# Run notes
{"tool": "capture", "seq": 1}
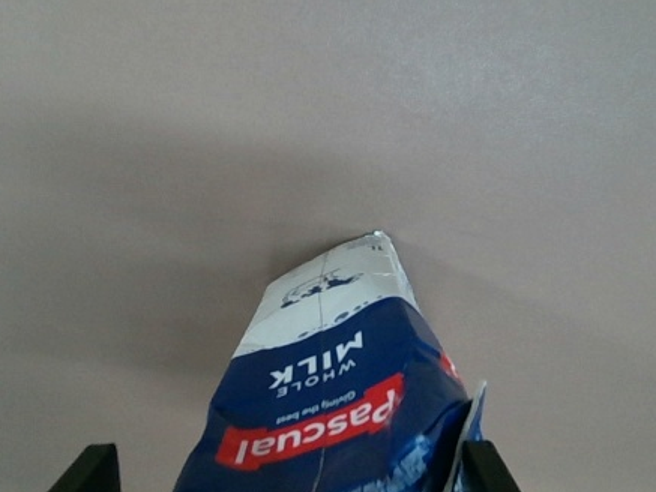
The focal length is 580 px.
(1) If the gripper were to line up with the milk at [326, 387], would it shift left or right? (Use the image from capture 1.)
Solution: Right
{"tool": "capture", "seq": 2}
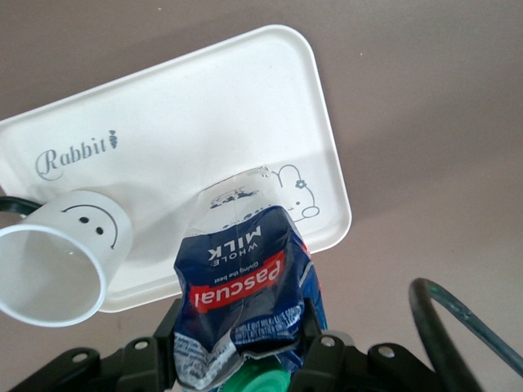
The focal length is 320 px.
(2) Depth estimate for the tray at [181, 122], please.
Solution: 11.1 inches
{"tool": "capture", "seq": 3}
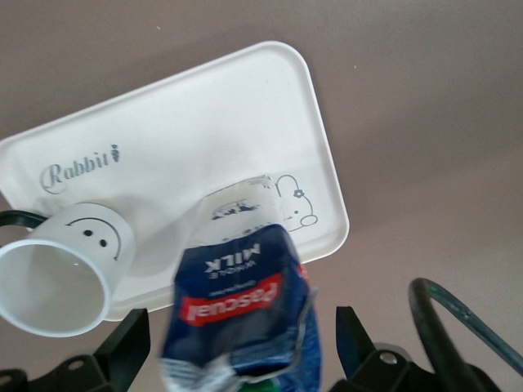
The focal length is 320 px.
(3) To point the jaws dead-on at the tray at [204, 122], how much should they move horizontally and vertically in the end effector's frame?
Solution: 1.6 inches to the left, then 4.4 inches up
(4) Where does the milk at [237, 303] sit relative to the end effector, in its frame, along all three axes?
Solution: 0.1 inches to the left, then 0.5 inches up, then 0.7 inches back
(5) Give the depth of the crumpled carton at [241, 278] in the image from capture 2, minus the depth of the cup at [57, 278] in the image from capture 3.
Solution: -5.6 inches
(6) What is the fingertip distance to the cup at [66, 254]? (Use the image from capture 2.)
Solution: 8.6 inches
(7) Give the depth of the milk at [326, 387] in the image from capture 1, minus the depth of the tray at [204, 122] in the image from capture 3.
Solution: -4.3 inches
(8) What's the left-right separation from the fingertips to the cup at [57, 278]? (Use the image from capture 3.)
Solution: 6.9 inches to the left
